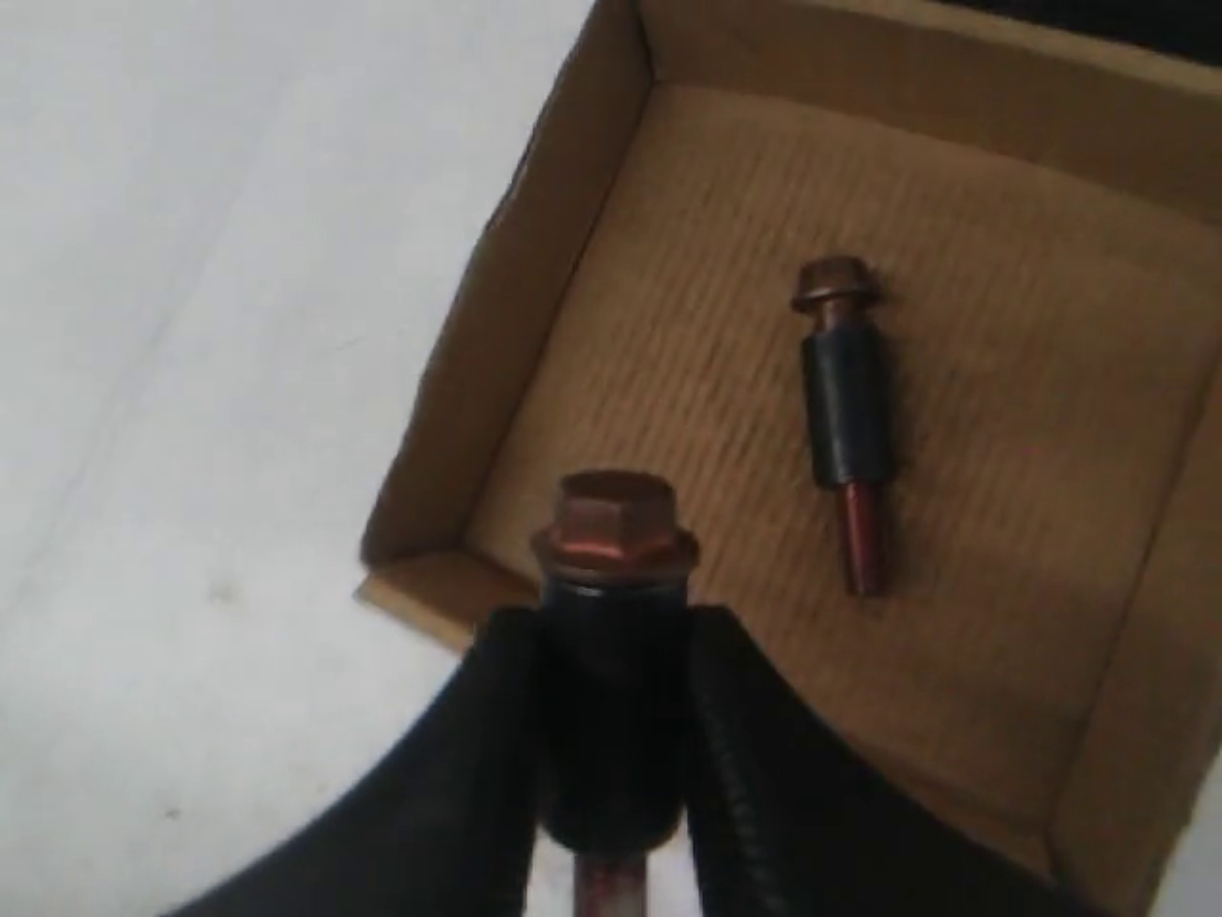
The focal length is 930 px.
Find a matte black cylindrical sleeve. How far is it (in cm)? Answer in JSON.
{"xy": [842, 358], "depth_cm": 20.9}
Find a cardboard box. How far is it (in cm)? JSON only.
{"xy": [1024, 172], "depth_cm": 22.1}
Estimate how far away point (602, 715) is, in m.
0.107
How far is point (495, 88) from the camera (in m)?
0.262
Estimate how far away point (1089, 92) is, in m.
0.192
